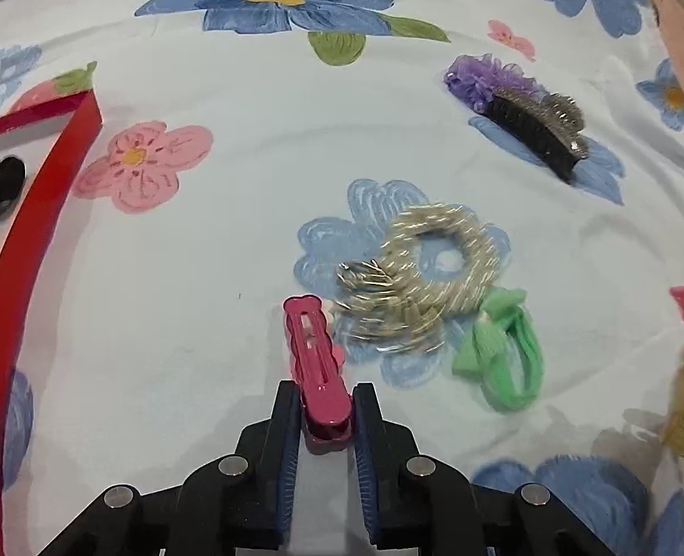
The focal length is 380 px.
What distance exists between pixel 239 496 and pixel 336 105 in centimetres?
22.8

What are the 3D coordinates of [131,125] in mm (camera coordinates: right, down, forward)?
(-133, -100, 202)

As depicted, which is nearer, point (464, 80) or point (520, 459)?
point (520, 459)

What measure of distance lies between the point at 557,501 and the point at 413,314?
10.0 centimetres

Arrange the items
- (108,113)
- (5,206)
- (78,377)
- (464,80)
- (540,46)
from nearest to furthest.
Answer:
(78,377), (5,206), (108,113), (464,80), (540,46)

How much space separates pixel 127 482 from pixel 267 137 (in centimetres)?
18.5

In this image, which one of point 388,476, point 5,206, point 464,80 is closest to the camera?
point 388,476

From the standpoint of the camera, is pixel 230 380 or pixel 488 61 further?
pixel 488 61

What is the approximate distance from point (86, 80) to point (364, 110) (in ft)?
0.703

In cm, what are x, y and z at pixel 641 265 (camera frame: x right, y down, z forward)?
(21.3, -1.2, 20.8)

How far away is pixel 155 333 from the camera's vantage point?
0.442 ft

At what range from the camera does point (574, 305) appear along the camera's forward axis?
17.4 centimetres

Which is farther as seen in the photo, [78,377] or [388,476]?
[78,377]

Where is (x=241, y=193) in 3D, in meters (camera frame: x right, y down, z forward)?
(-0.049, -0.042, 0.180)

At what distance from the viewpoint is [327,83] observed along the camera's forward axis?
24.4 centimetres

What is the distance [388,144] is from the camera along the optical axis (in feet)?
0.709

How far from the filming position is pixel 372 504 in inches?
2.89

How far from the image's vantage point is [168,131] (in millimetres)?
200

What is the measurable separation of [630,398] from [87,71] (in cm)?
41.6

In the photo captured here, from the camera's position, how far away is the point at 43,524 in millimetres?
81

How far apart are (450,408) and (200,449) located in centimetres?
9.4

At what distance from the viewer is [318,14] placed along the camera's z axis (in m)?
0.316

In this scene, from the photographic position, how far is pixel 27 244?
0.428ft
